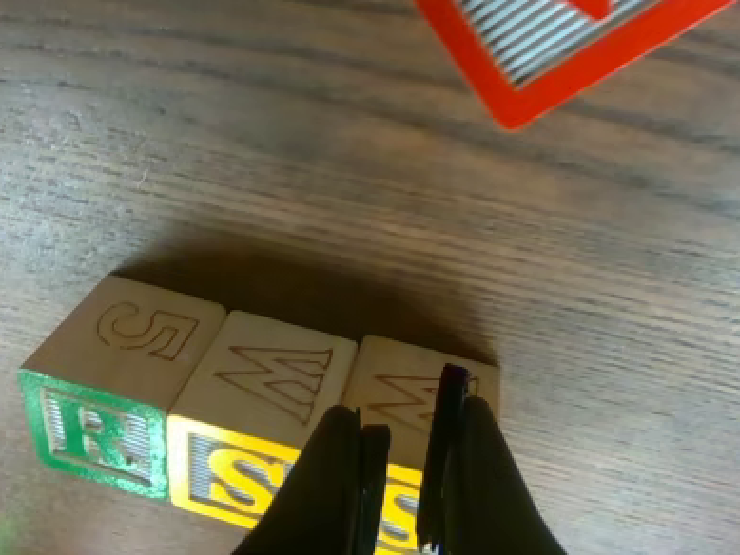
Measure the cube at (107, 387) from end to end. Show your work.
Physical size ≈ 4.1 cm
Endpoints: (79, 474), (141, 284)
Size in the image = √((141 - 79)² + (474 - 284)²) = 200 px
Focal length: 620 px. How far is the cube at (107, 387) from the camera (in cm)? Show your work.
Distance from the camera = focal length · physical size / size in the image = 620 · 4.1 / 200 = 12.7 cm
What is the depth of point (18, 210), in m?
0.14
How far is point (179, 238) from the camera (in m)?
0.13
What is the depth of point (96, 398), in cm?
11.4
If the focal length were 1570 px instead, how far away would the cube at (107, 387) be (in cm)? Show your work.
Distance from the camera = focal length · physical size / size in the image = 1570 · 4.1 / 200 = 32.2 cm
